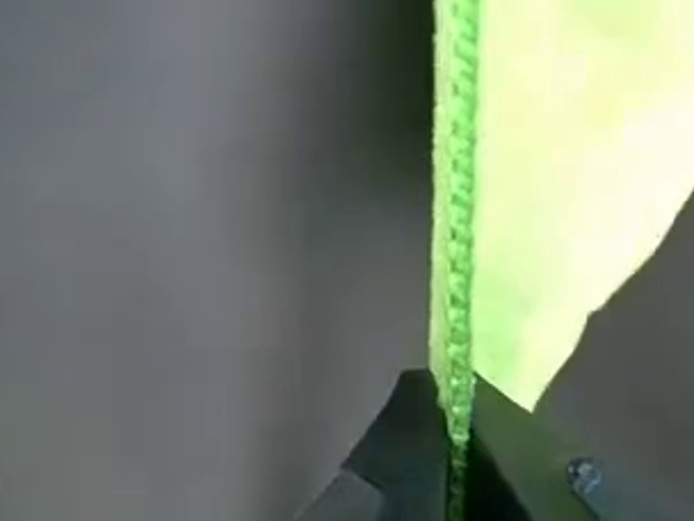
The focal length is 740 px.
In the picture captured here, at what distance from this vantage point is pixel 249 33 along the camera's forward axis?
0.28m

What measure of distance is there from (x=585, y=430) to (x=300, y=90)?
7.59 inches

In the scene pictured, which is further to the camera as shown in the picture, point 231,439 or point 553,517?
point 231,439

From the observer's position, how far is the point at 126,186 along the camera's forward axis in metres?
0.29

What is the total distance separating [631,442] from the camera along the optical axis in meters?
0.33

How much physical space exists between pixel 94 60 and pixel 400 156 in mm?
121

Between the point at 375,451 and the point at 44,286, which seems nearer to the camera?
the point at 375,451

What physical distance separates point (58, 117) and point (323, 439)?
16.9 cm

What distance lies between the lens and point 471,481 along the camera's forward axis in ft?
0.27

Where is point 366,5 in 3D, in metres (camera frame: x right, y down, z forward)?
(0.007, -0.095, 0.280)

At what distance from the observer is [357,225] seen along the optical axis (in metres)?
0.30

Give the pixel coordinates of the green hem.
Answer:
(450, 215)

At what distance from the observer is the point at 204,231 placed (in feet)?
0.98

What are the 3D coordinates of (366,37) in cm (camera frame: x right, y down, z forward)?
(0.8, -8.4, 28.2)

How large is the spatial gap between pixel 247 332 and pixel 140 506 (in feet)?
0.31

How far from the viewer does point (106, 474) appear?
32.1 centimetres

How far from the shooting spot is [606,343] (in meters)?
0.32
